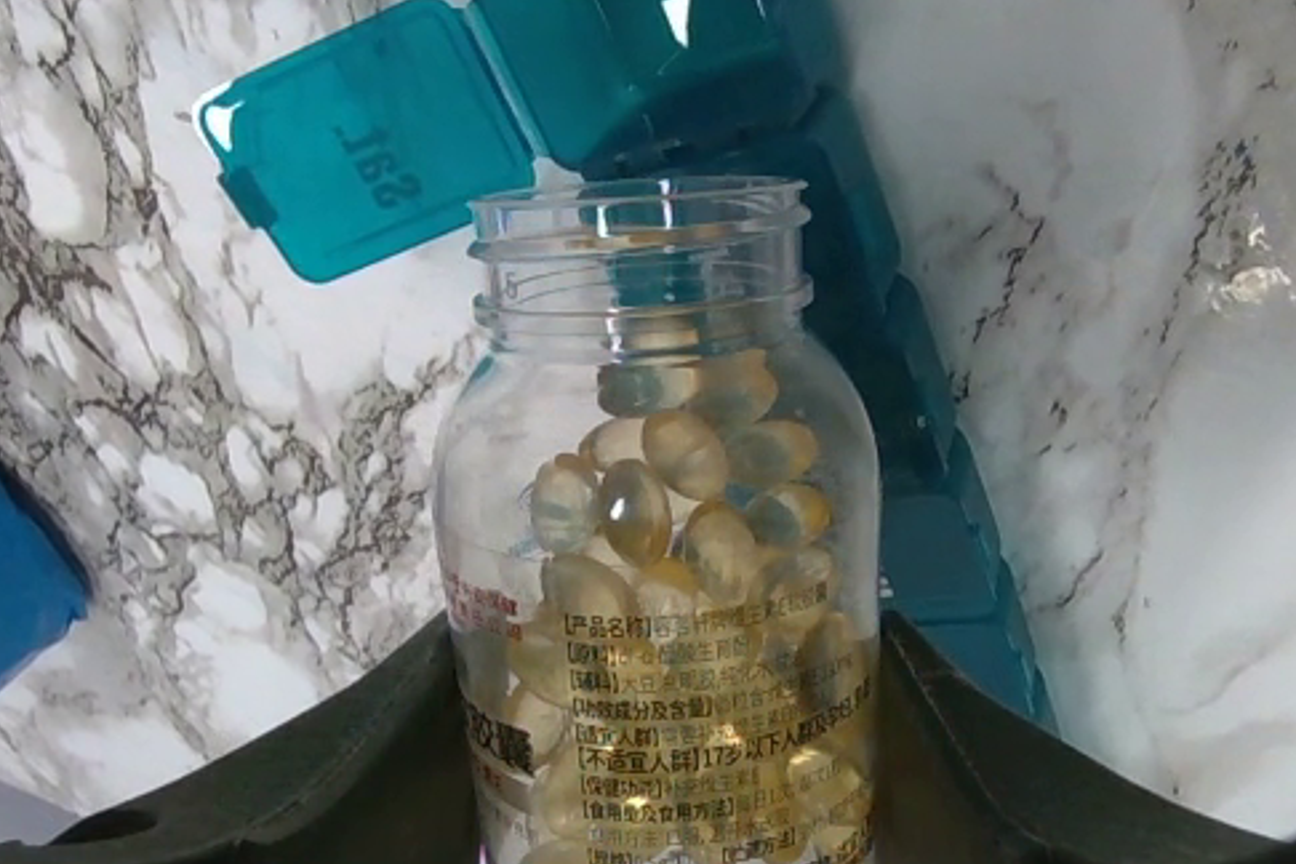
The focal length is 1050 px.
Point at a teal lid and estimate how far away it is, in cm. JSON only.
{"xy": [356, 145], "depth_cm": 13.7}
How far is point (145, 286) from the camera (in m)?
0.216
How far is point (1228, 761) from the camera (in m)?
0.210
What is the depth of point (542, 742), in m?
0.108
